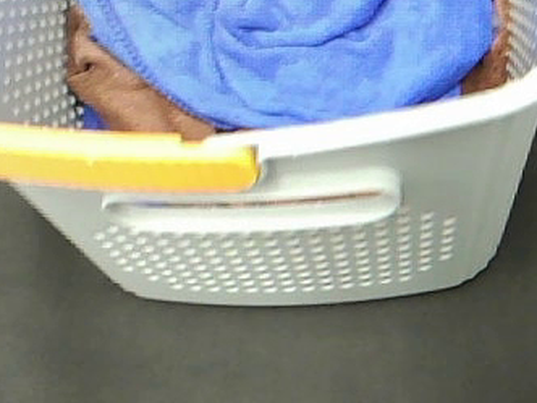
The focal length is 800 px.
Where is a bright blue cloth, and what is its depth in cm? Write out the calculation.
Position in the image: (303, 20)
Edges: (93, 32), (492, 32)
Apparent size = 492 - 93 = 399 px
Actual size ≈ 21.3 cm
Distance from the camera = focal length · actual size / apparent size = 800 · 21.3 / 399 = 42.7 cm
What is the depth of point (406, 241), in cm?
37.0
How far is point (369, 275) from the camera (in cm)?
40.6
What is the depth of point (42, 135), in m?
0.282
